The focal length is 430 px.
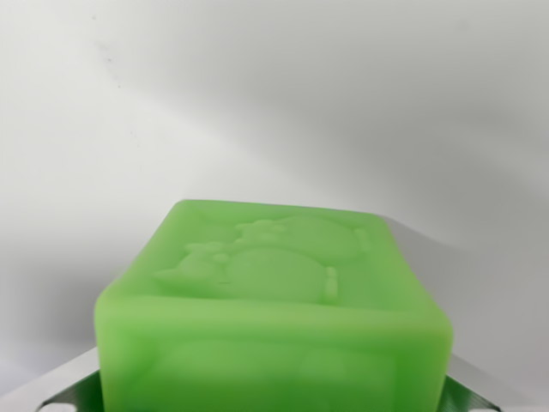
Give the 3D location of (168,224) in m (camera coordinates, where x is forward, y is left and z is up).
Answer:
(0.094, 0.024, -0.004)

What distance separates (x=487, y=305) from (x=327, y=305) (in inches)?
2.80

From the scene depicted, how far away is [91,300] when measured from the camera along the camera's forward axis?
4.73 inches

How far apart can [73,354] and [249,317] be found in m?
0.082

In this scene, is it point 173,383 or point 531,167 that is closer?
point 173,383

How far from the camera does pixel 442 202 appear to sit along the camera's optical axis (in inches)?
4.43

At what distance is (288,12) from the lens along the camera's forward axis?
0.327ft

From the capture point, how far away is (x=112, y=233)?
0.376 ft

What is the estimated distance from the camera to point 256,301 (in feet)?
0.232

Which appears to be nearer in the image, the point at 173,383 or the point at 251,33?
the point at 173,383

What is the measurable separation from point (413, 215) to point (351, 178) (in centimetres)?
1.9

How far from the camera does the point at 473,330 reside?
0.123 metres

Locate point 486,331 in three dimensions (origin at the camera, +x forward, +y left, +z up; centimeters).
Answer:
(12.3, -5.8, -3.5)

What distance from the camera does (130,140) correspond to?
0.353 ft

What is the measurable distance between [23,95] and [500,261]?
12.8 cm

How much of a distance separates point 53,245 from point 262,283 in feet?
0.226

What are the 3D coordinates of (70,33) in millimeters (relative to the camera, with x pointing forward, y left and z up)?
(101, 48, 40)

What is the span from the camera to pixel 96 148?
10.8 centimetres

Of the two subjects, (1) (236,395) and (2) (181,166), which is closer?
(1) (236,395)

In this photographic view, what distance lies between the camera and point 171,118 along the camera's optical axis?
10.6 cm

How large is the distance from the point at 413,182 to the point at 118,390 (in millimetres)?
81
